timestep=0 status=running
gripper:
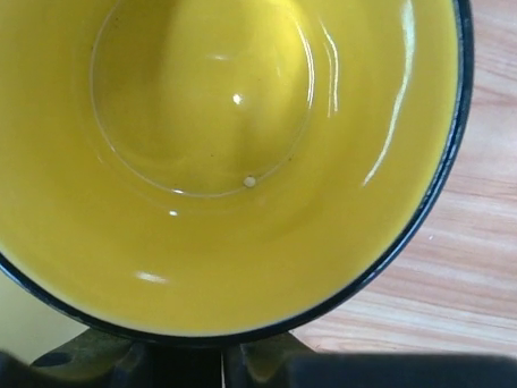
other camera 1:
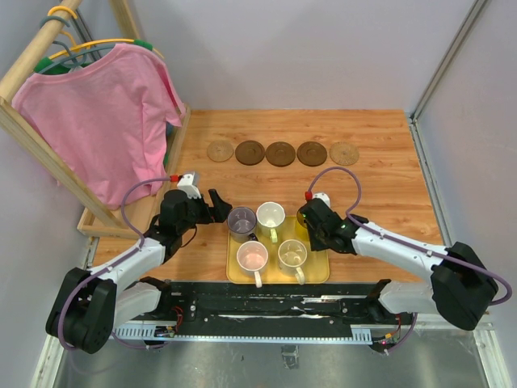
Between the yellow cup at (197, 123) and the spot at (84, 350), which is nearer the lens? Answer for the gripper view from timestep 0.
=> spot at (84, 350)
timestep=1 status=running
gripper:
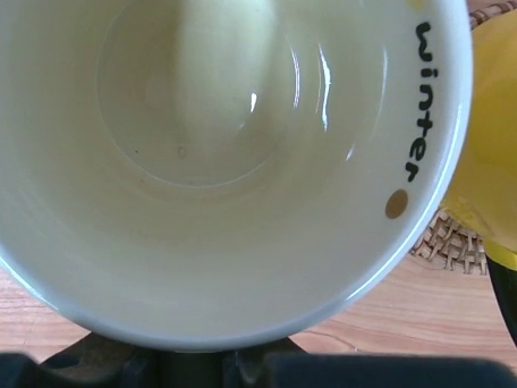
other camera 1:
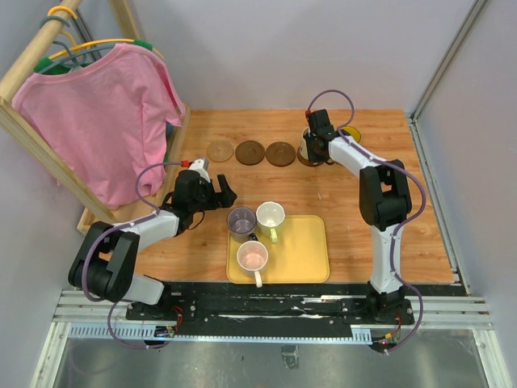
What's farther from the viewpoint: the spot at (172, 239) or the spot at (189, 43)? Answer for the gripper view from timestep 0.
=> spot at (189, 43)
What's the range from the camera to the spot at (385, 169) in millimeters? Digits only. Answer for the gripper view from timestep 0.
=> 89
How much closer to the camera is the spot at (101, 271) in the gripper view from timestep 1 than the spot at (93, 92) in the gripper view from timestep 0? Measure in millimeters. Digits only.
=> 37
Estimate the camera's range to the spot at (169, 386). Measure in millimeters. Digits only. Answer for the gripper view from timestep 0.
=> 98
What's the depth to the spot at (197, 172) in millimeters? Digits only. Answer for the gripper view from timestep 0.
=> 132
